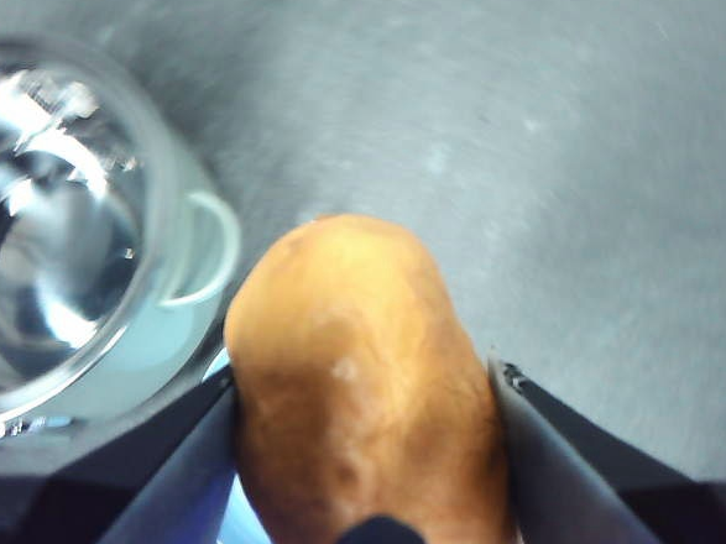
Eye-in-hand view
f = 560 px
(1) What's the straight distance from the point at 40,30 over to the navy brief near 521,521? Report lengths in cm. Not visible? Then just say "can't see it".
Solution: can't see it
(2) Do you see a potato anywhere?
Solution: yes
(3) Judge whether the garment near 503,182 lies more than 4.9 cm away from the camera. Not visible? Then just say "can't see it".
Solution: can't see it
(4) is the point at 619,202 nearer to camera compared to the point at 53,93
Solution: no
